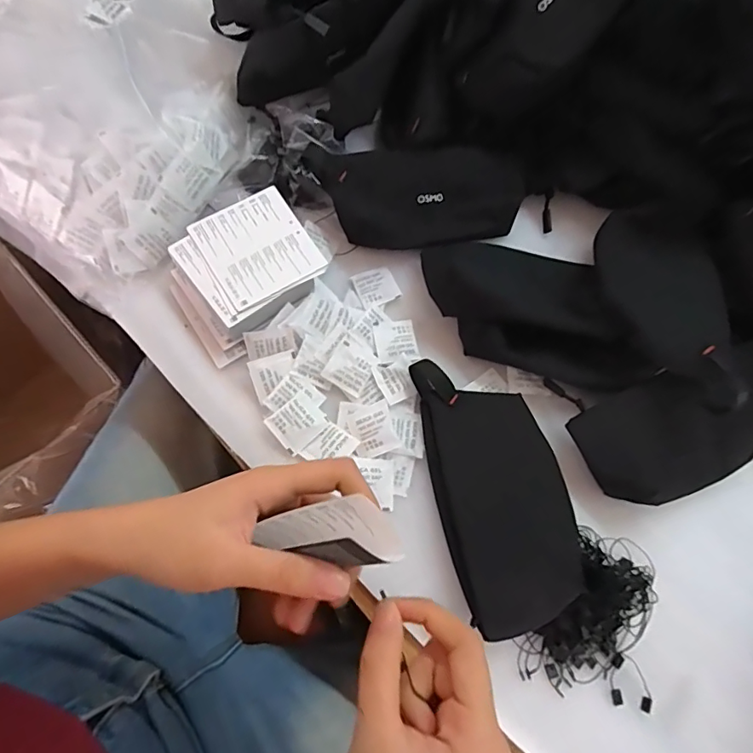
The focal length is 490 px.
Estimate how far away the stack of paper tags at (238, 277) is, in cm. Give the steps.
Opposite edges: (183, 313), (304, 227)
Real span ≈ 13.6 cm
Span in pixels = sqrt((304 - 183)^2 + (313 - 227)^2) = 148 px
Depth = focal length * real span / span in pixels = 490 * 13.6 / 148 = 45.0 cm
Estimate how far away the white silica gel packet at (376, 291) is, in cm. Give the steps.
Opposite edges: (356, 295), (393, 276)
Real span ≈ 3.9 cm
Span in pixels = sqrt((393 - 356)^2 + (295 - 276)^2) = 42 px
Depth = focal length * real span / span in pixels = 490 * 3.9 / 42 = 45.5 cm
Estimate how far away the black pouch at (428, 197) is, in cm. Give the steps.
Opposite edges: (323, 190), (526, 193)
Real span ≈ 19.8 cm
Span in pixels = sqrt((526 - 323)^2 + (193 - 190)^2) = 203 px
Depth = focal length * real span / span in pixels = 490 * 19.8 / 203 = 47.8 cm
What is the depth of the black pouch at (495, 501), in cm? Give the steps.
Opposite edges: (427, 360), (506, 640)
Real span ≈ 23.7 cm
Span in pixels = sqrt((506 - 427)^2 + (640 - 360)^2) = 291 px
Depth = focal length * real span / span in pixels = 490 * 23.7 / 291 = 39.9 cm
